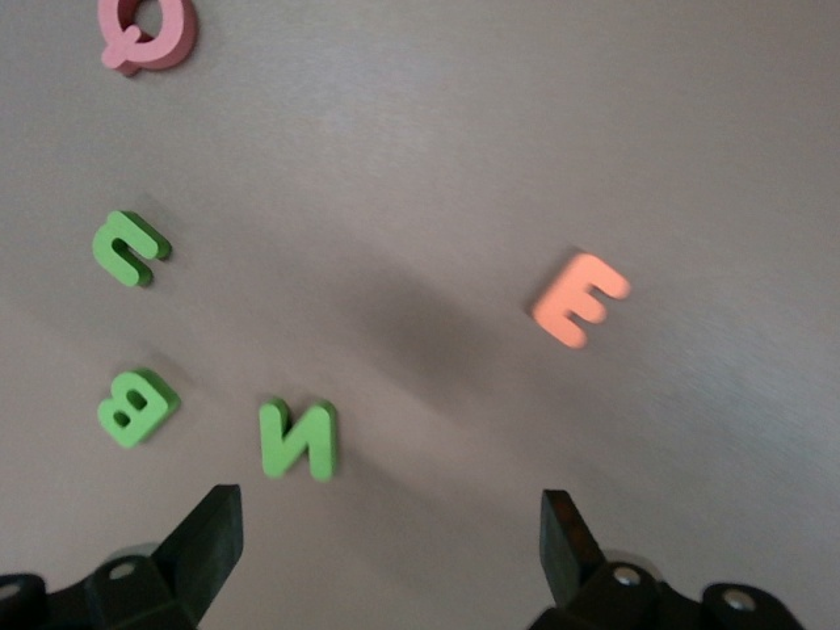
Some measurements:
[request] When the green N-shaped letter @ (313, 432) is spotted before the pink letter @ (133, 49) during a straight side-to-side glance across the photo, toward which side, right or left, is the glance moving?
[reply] Left
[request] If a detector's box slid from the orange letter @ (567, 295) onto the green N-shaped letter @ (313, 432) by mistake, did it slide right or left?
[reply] Left
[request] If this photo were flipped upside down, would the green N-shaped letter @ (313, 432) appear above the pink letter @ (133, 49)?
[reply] Yes
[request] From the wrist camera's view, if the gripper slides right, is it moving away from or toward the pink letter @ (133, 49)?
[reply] Away from
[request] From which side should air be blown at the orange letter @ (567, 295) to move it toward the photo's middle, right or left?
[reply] Right
